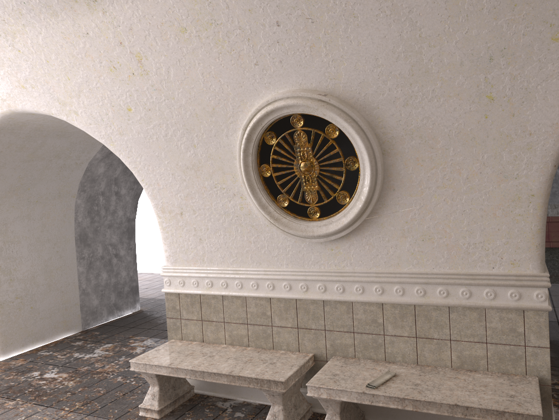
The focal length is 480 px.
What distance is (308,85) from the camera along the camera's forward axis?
356 cm

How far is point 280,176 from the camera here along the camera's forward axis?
433 centimetres

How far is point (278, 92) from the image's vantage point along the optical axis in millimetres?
3679

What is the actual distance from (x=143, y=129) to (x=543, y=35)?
3.18 meters

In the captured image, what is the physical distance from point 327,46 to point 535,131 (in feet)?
4.86

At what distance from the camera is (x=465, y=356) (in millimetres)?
3586

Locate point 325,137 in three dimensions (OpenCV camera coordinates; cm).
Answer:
(40, -63, 424)

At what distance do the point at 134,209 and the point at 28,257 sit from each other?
2.07 m

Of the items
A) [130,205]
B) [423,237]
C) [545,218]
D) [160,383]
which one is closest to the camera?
[545,218]

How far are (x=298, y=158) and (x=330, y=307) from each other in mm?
1261

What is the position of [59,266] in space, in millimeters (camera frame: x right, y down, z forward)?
(-3122, 801, 6863)

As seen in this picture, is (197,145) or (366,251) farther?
(197,145)

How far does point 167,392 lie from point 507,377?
281cm

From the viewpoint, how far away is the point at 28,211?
6.40m

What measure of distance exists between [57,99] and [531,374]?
4.55 meters

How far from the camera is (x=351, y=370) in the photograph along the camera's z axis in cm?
370

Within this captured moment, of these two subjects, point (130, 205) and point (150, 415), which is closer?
point (150, 415)

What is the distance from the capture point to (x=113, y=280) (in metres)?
7.77

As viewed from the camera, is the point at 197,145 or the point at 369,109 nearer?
the point at 369,109

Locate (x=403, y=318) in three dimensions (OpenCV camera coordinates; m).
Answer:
(0.96, 0.84, 3.77)

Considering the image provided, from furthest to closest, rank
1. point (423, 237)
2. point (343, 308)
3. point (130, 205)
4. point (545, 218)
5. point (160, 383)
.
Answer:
1. point (130, 205)
2. point (160, 383)
3. point (343, 308)
4. point (423, 237)
5. point (545, 218)

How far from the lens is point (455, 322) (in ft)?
11.8

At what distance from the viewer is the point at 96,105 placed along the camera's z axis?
4388 mm
